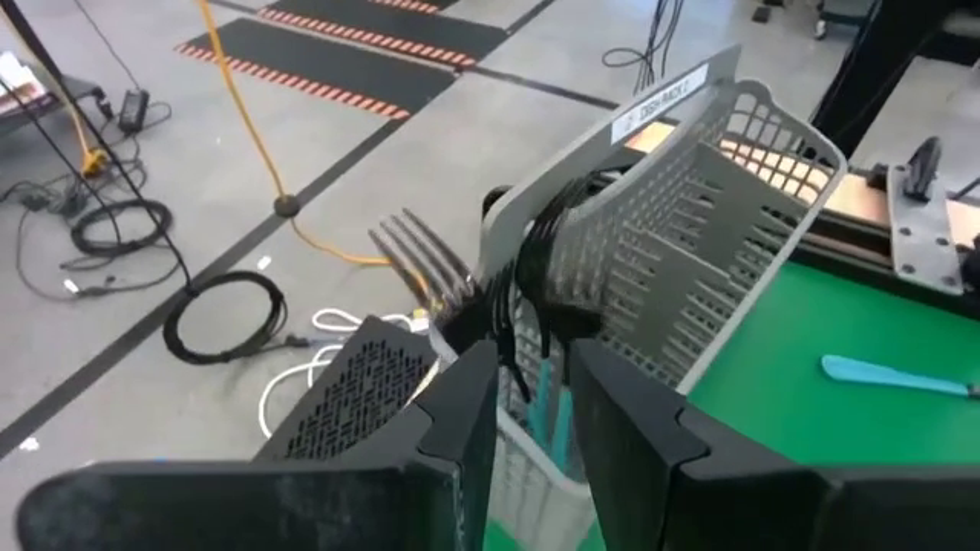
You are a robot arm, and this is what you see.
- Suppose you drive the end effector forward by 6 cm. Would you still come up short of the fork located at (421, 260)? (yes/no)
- yes
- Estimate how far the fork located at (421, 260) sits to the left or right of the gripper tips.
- 4.1 cm left
